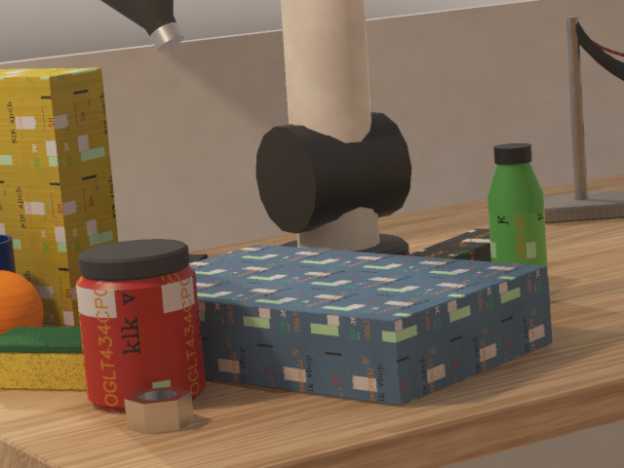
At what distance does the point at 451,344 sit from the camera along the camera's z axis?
4.259 ft

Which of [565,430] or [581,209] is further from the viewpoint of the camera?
[581,209]

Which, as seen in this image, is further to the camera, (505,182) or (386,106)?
(386,106)

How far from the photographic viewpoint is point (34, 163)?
1574 mm

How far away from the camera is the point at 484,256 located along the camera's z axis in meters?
1.606

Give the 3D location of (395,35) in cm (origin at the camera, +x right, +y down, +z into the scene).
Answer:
(9.6, -22.9, 220.6)

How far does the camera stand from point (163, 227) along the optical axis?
2078 mm

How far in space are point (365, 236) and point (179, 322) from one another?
369mm

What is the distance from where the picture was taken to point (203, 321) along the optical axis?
136.1 centimetres

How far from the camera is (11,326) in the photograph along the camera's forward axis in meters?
1.454

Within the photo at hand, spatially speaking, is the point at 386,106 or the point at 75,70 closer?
the point at 75,70

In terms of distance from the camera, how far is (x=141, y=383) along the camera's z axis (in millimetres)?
1289

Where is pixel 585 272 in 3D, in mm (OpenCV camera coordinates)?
(236, 33, 1643)

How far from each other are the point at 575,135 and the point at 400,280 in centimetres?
58.7

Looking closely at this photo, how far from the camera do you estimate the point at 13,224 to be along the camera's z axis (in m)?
1.604

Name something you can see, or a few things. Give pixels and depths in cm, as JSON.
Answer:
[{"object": "bottle", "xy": [516, 209], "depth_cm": 150.6}, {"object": "jar", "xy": [138, 320], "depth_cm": 128.1}]

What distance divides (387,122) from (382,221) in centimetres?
34.1

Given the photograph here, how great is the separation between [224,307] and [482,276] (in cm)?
18.6
